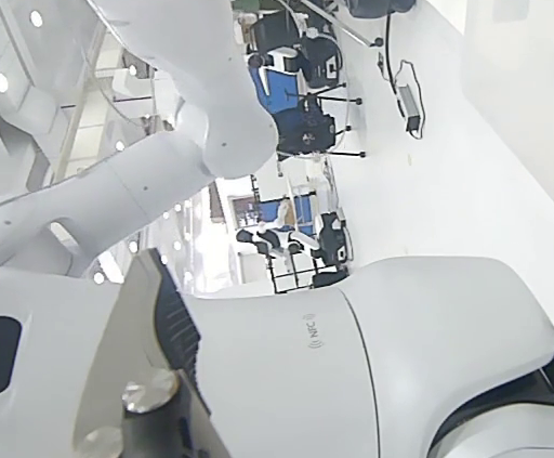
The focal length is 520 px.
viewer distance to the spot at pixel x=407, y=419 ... 43 centimeters
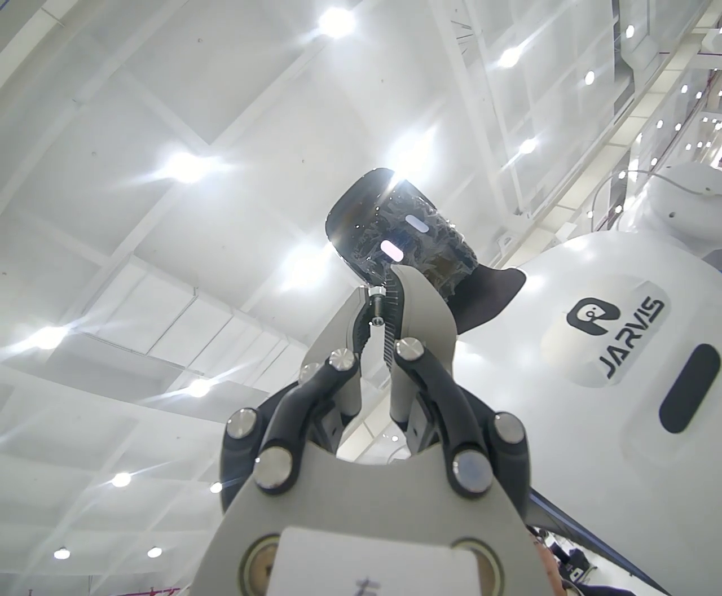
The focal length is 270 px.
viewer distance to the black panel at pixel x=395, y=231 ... 37 centimeters
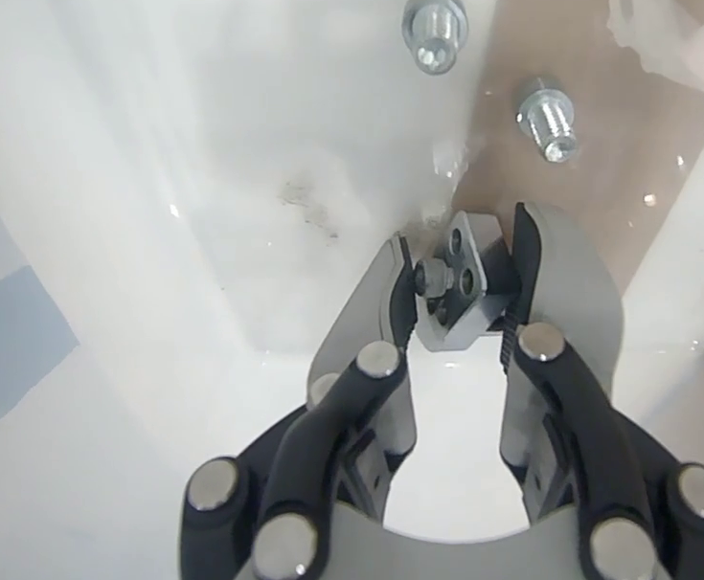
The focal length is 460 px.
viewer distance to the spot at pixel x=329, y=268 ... 14 centimeters
